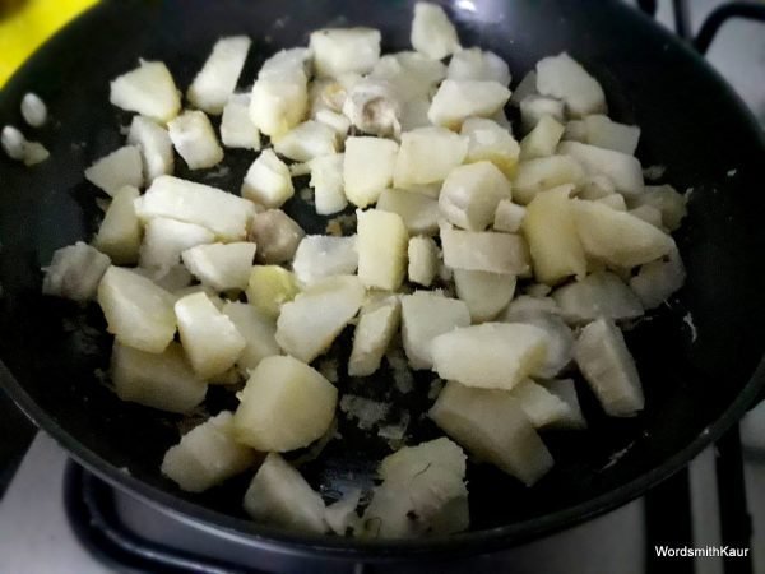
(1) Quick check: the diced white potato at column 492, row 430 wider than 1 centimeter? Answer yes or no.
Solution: yes
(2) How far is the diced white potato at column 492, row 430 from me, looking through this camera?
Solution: Roughly 40.2 centimeters from the viewpoint.
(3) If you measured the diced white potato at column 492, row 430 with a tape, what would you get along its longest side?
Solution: It measures roughly 4.0 centimeters.
